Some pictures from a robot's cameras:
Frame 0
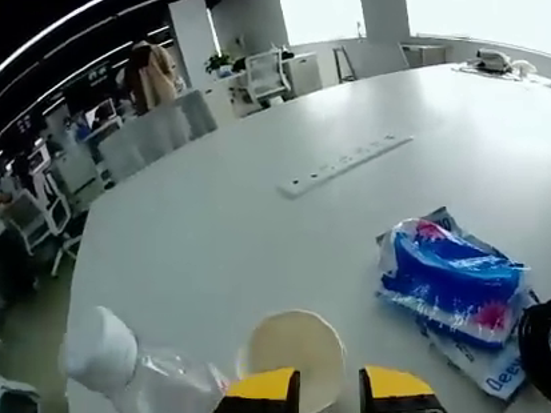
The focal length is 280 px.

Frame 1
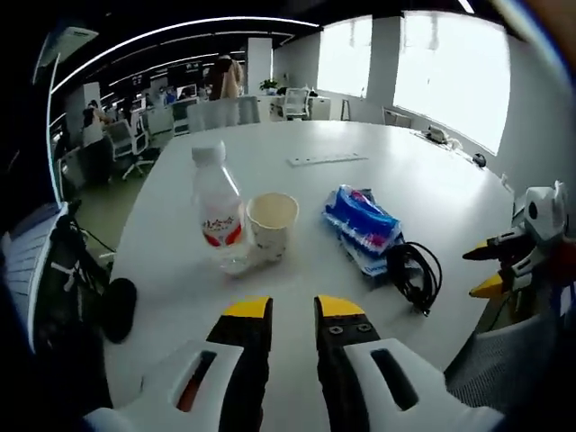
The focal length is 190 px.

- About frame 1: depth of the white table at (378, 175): 20 in
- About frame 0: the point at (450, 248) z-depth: 9 in
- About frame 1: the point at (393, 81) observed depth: 83 in
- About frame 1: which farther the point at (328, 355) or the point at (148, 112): the point at (148, 112)
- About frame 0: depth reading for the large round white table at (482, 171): 15 in
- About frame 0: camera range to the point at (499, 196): 12 in
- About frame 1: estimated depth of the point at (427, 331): 7 in
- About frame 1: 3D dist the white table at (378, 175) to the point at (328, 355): 21 in
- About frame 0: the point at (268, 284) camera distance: 12 in
